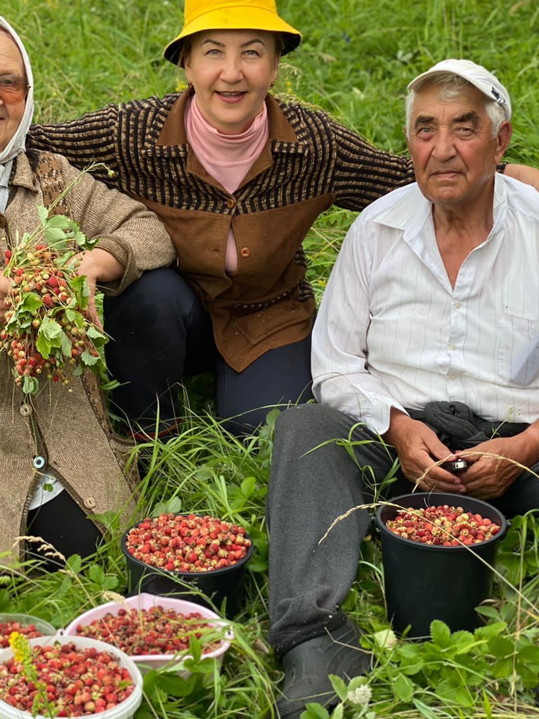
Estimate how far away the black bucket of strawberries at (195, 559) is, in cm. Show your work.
Edges: (122, 543), (244, 572)
Actual size: about 31.4 cm
Size in the image = sqrt((244 - 122)^2 + (572 - 543)^2) = 125 px
Focal length: about 1110 px
Depth = focal length * actual size / size in the image = 1110 * 31.4 / 125 = 278.8 cm
